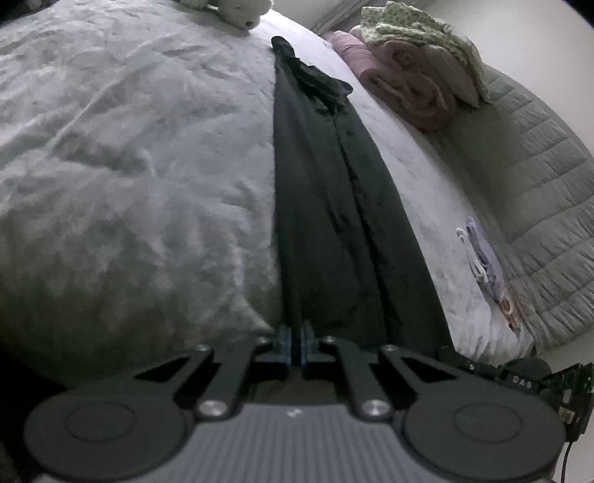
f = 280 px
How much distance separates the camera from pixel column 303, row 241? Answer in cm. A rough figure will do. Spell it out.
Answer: twenty centimetres
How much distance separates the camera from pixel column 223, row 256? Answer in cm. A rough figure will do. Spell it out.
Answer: sixteen centimetres
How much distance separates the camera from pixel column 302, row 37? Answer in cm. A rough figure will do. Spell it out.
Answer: eighty-six centimetres
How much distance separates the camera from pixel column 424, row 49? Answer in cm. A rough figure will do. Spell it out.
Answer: eighty-one centimetres
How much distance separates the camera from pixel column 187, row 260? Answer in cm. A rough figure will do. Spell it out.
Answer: fourteen centimetres
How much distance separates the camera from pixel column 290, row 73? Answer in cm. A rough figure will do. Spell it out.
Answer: forty-one centimetres
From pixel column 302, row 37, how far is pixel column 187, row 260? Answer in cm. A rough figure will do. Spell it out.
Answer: one hundred sixteen centimetres
